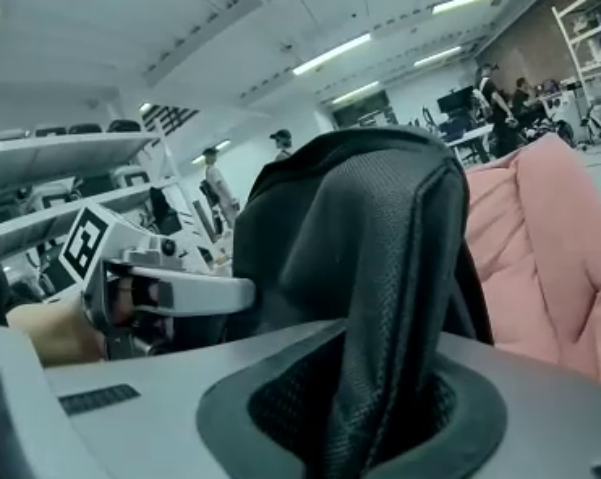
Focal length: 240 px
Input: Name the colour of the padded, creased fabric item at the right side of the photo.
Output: The padded fabric item is pink.
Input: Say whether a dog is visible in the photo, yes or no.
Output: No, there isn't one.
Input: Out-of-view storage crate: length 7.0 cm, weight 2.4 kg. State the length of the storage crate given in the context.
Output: 7.0 cm
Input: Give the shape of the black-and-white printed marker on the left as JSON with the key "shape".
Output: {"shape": "square"}
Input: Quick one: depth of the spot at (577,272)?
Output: 0.8 feet
